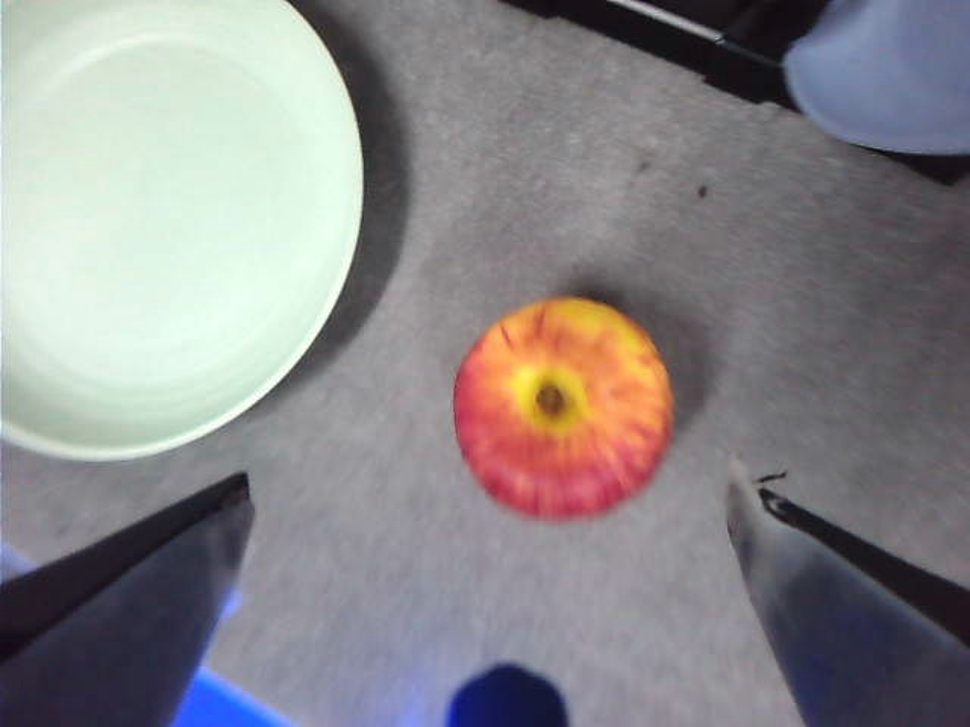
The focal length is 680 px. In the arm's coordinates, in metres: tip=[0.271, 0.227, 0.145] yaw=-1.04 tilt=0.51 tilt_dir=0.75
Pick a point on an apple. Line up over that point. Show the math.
Apple: at (564, 403)
Where the gripper would land: (522, 477)
Error right in the image ≈ 0.013 m
Error up in the image ≈ 0.022 m
Image right, in the arm's axes = (cos(yaw), sin(yaw)) = (cos(-1.04), sin(-1.04)) = (0.506, -0.862)
Image up, in the arm's axes = (-sin(yaw), cos(yaw)) = (0.862, 0.506)
Move = error right × image right + error up × image up = 0.013 × (0.506, -0.862) + 0.022 × (0.862, 0.506) = (0.026, 0.000) m
New position = tip + move = (0.271, 0.227) + (0.026, 0.000) = (0.297, 0.227) m
Length of the move = √(0.026² + 0.000²) = 0.026 m
Lined up before the move (within 0.02 m)? 0.026 ≥ 0.02, so no
